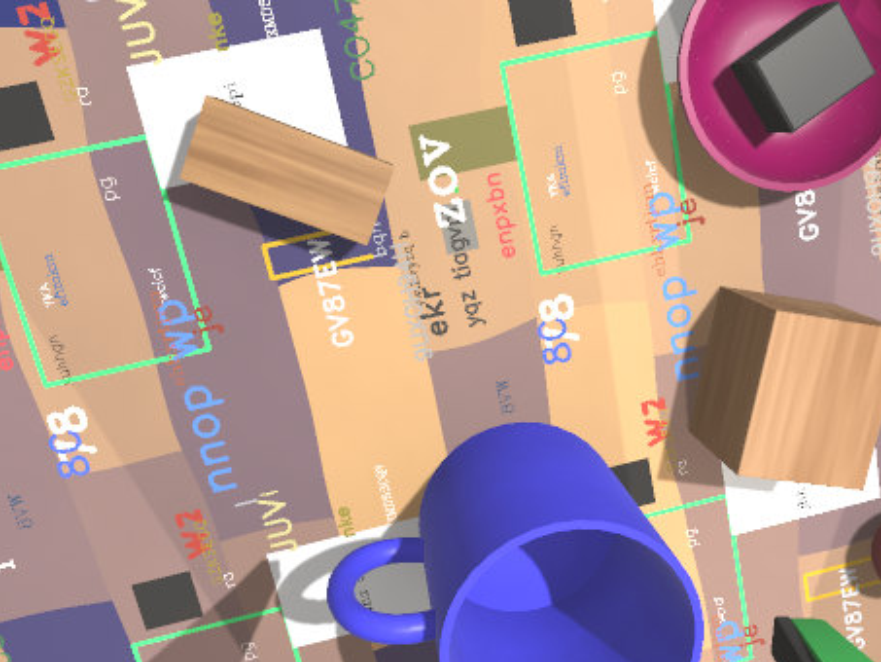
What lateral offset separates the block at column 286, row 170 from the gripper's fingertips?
Left by 49 millimetres.
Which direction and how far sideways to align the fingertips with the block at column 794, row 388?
Right by 134 millimetres.
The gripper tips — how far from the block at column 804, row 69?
About 291 millimetres.
